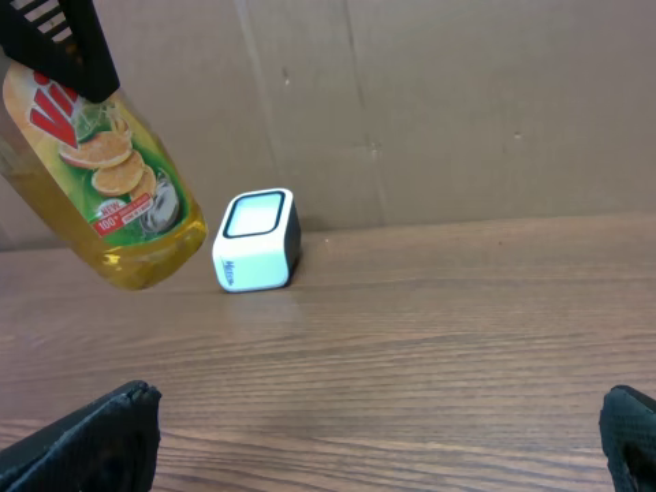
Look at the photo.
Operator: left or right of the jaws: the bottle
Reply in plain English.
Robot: From what I can see, left.
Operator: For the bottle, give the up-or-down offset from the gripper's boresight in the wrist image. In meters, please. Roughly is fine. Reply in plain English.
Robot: It's 0.03 metres up.
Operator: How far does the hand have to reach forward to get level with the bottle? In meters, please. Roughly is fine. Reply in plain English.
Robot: About 0.11 metres, forward only.
